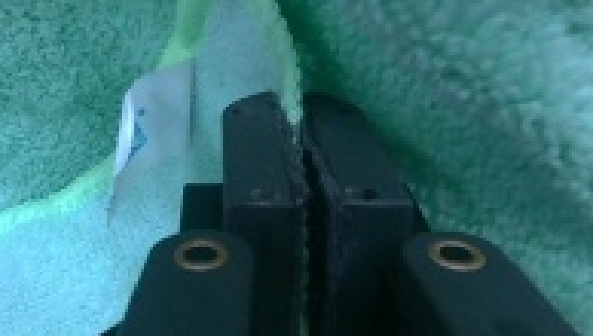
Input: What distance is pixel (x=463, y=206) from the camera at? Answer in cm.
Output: In camera coordinates, pixel (x=463, y=206) has a depth of 10.0 cm.
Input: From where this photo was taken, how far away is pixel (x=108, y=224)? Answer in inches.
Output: Measured from the camera, pixel (x=108, y=224) is 6.6 in away.
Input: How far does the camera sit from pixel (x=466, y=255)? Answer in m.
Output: From the lens, pixel (x=466, y=255) is about 0.075 m away.
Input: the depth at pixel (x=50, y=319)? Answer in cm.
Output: Pixel (x=50, y=319) is at a depth of 16.3 cm.
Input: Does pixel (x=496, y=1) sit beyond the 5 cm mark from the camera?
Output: Yes
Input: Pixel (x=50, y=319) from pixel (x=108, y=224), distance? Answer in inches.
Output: The vector from pixel (x=50, y=319) to pixel (x=108, y=224) has a length of 1.1 in.
